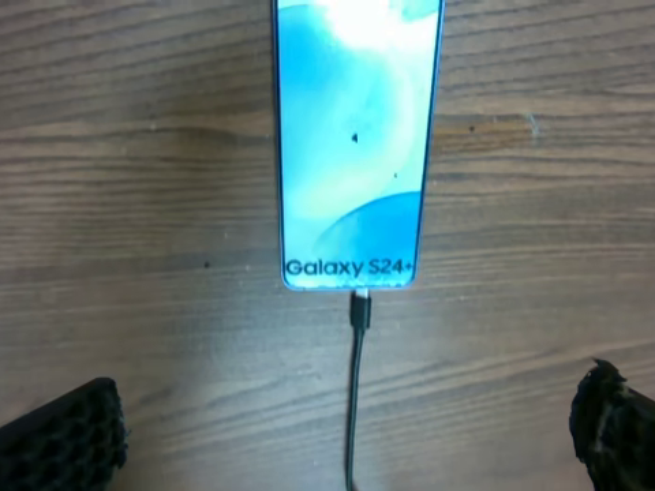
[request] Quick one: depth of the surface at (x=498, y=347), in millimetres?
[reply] 285 millimetres
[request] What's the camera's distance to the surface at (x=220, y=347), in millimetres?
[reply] 271 millimetres
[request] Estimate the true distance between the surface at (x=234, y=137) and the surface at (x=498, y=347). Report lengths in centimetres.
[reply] 21 centimetres
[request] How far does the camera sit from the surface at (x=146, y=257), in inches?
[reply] 10 inches
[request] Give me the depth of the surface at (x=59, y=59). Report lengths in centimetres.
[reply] 20 centimetres
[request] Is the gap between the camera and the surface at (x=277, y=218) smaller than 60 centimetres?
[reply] Yes
